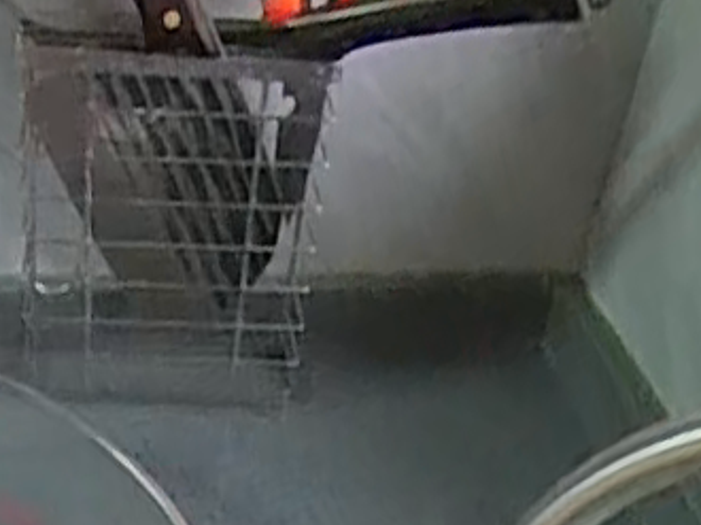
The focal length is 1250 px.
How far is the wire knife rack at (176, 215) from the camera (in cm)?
61.4
